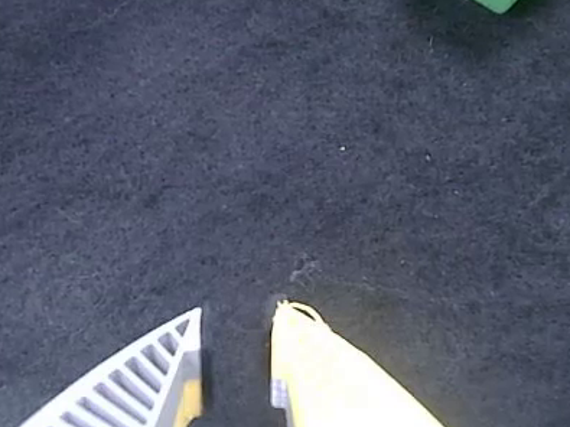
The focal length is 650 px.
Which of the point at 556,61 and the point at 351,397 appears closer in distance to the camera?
the point at 351,397

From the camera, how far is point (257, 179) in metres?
0.158

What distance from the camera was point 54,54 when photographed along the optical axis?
16.7 centimetres

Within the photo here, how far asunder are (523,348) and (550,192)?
3.7cm

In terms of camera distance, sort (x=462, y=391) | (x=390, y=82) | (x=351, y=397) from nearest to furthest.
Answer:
1. (x=351, y=397)
2. (x=462, y=391)
3. (x=390, y=82)

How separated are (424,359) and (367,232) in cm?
3.1

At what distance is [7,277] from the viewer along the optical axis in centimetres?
15.0

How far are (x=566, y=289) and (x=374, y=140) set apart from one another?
0.055 meters

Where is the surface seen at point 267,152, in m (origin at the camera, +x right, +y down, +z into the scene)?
(-0.004, -0.015, 0.160)

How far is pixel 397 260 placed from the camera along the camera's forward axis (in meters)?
0.154

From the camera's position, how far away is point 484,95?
166 millimetres

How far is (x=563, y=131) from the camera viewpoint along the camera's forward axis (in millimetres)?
164

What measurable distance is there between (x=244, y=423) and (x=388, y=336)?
37mm

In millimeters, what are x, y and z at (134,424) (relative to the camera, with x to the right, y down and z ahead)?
(-22, 31, 95)

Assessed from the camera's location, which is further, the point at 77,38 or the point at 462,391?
the point at 77,38

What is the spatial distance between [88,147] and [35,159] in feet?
0.044

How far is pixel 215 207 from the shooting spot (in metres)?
0.156

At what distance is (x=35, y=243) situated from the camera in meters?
0.153

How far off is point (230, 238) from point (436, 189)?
0.050 m

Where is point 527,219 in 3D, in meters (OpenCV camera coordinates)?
(0.056, 0.002, 0.157)

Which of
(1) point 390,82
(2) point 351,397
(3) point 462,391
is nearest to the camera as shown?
(2) point 351,397

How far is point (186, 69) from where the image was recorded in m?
0.166

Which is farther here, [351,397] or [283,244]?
[283,244]
